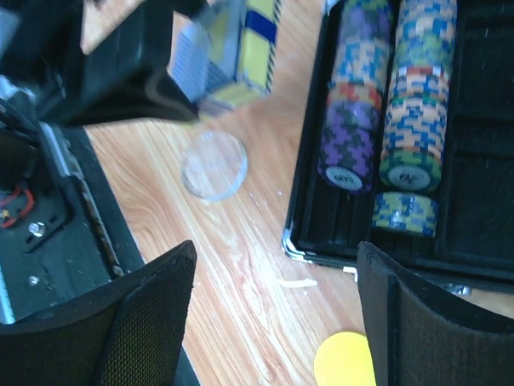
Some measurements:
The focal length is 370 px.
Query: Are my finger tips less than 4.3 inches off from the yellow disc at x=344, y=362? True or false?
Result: false
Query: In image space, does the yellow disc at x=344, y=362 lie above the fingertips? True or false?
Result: false
